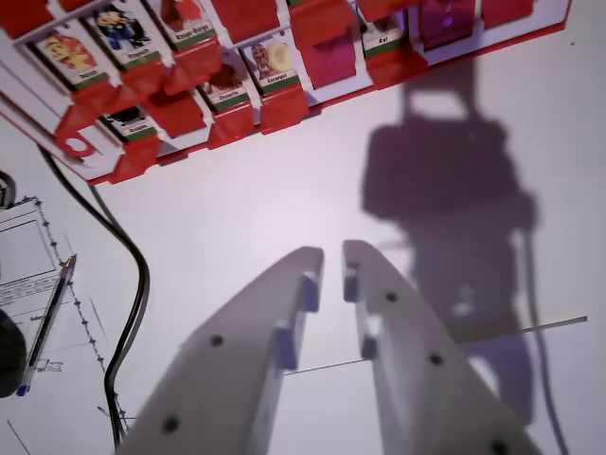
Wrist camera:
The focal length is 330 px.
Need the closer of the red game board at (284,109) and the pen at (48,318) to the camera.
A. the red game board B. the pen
A
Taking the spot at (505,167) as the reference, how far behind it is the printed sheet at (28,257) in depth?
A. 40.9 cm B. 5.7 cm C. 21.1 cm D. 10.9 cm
B
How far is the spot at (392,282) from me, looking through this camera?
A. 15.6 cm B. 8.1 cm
B
